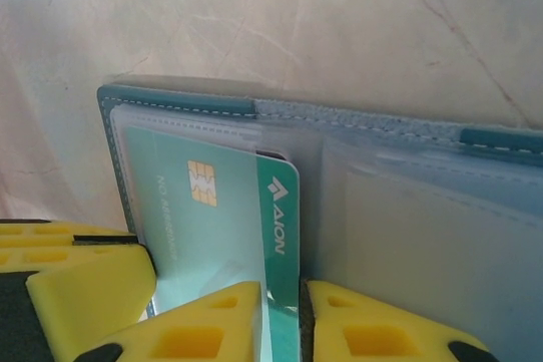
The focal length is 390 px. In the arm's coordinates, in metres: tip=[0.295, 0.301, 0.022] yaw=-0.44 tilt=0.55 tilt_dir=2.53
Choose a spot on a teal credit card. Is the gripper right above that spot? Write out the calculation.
Teal credit card: at (214, 209)
Going straight down, the gripper lands at: (282, 300)
Offset right in the picture ≈ -0.018 m
Offset up in the picture ≈ 0.020 m
Picture right, in the arm's axes = (cos(yaw), sin(yaw)) = (cos(-0.44), sin(-0.44)) = (0.905, -0.426)
Picture up, in the arm's axes = (-sin(yaw), cos(yaw)) = (0.426, 0.905)
Move = offset right × picture right + offset up × picture up = -0.018 × (0.905, -0.426) + 0.020 × (0.426, 0.905) = (-0.008, 0.026) m
New position = tip + move = (0.295, 0.301) + (-0.008, 0.026) = (0.287, 0.327) m
Distance to move = √((-0.008)² + 0.026²) = 0.027 m
Lined up (within 0.02 m)? 0.027 ≥ 0.02, so no
